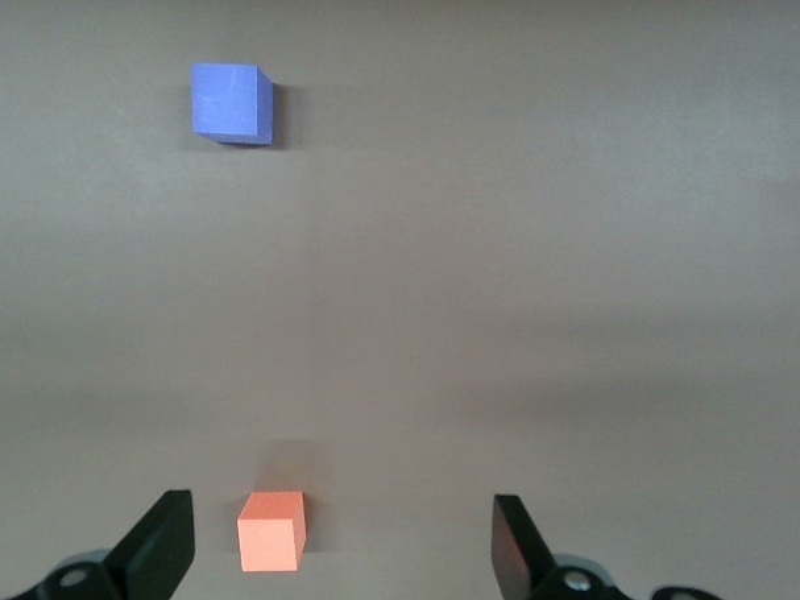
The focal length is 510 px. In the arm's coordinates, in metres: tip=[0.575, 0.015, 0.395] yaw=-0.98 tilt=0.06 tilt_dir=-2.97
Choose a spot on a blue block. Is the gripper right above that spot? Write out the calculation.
Blue block: at (229, 92)
Where the gripper would land: (376, 311)
Gap right in the image ≈ -0.129 m
Gap up in the image ≈ 0.212 m
Image right, in the arm's axes = (cos(yaw), sin(yaw)) = (cos(-0.98), sin(-0.98)) = (0.557, -0.830)
Image up, in the arm's axes = (-sin(yaw), cos(yaw)) = (0.830, 0.557)
Move = gap right × image right + gap up × image up = -0.129 × (0.557, -0.830) + 0.212 × (0.830, 0.557) = (0.104, 0.225) m
New position = tip + move = (0.575, 0.015) + (0.104, 0.225) = (0.679, 0.240) m
Length of the move = √(0.104² + 0.225²) = 0.248 m
Lined up (within 0.02 m)? 0.248 ≥ 0.02, so no
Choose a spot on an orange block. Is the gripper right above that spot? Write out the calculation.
Orange block: at (270, 521)
Where the gripper would land: (376, 311)
Gap right in the image ≈ -0.115 m
Gap up in the image ≈ -0.218 m
Image right, in the arm's axes = (cos(yaw), sin(yaw)) = (cos(-0.98), sin(-0.98)) = (0.557, -0.830)
Image up, in the arm's axes = (-sin(yaw), cos(yaw)) = (0.830, 0.557)
Move = gap right × image right + gap up × image up = -0.115 × (0.557, -0.830) + (-0.218) × (0.830, 0.557) = (-0.245, -0.026) m
New position = tip + move = (0.575, 0.015) + (-0.245, -0.026) = (0.330, -0.011) m
Length of the move = √((-0.245)² + (-0.026)²) = 0.246 m
Lined up (within 0.02 m)? 0.246 ≥ 0.02, so no
